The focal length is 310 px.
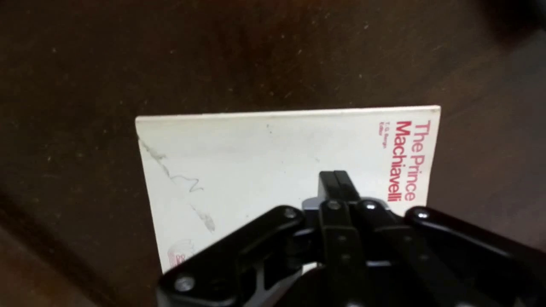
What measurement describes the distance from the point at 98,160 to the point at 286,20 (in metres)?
0.147

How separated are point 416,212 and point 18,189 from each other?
24.0 centimetres

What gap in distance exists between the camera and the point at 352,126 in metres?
0.204

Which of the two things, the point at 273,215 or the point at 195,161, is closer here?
the point at 273,215

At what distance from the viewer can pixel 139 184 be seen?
0.210 m

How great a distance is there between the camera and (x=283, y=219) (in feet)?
0.378

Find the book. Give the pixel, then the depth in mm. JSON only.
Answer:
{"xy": [239, 158], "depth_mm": 207}

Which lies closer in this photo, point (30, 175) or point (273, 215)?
point (273, 215)

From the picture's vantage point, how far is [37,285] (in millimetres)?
212

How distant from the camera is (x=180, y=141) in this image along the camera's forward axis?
201 millimetres

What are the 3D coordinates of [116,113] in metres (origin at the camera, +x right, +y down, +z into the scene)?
(-0.098, -0.026, 0.193)

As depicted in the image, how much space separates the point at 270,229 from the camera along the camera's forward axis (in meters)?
0.110

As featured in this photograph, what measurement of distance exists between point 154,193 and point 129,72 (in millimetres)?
80

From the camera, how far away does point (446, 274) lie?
81 mm

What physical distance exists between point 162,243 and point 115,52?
132mm

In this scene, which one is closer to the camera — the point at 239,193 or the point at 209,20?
the point at 209,20

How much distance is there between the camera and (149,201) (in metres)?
0.215

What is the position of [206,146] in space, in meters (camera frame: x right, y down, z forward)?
(-0.044, -0.006, 0.203)
